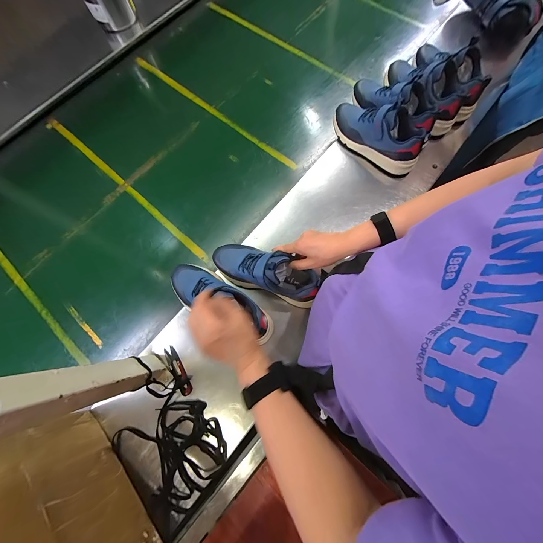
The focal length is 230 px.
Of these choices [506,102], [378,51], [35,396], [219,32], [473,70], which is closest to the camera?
[35,396]

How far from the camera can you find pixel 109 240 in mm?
584

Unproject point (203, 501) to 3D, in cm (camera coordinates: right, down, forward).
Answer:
(-12.0, 40.5, 40.2)

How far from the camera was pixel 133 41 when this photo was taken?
29.76 inches

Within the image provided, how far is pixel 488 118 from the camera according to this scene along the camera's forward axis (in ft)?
2.242

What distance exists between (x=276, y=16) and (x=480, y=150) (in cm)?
95.7

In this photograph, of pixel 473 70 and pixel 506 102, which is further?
pixel 506 102

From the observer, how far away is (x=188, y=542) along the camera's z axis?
0.362 m

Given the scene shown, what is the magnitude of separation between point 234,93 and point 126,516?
1009 mm

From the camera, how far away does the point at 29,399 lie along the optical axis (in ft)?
0.721

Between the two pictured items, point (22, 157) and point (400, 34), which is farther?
point (400, 34)

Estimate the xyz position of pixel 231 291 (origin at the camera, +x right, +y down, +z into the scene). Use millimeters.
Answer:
(-74, 37, 416)

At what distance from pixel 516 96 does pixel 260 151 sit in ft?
2.330

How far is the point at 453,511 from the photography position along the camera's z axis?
112 millimetres

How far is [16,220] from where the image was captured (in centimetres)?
72.5

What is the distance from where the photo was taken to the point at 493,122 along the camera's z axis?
688mm

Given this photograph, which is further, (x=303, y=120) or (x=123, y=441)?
(x=303, y=120)

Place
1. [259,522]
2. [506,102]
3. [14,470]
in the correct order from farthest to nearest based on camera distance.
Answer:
[506,102]
[259,522]
[14,470]

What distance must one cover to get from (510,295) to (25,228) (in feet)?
3.720

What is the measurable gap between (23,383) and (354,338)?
33.2 cm

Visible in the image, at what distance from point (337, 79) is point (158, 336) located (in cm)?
89.8

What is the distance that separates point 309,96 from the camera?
71.6cm

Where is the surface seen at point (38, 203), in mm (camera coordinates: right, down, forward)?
(-782, -227, 767)
